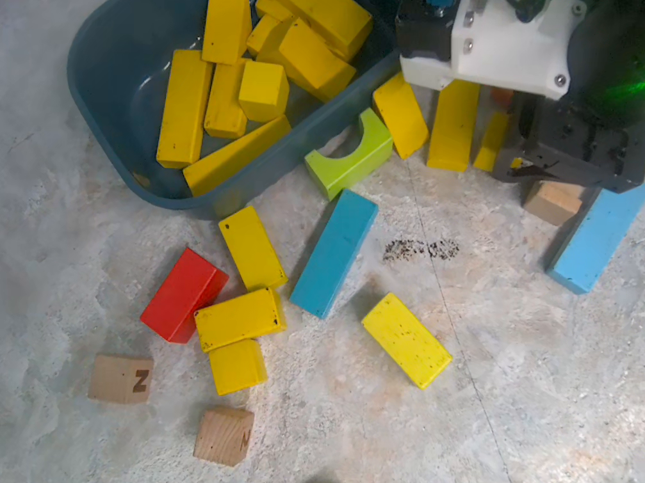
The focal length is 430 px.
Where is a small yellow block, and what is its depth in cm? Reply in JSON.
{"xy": [179, 150], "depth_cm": 33.4}
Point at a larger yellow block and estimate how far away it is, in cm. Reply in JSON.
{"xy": [315, 0], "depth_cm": 32.7}
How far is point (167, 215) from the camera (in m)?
0.344
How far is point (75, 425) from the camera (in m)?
0.323
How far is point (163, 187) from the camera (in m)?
0.339
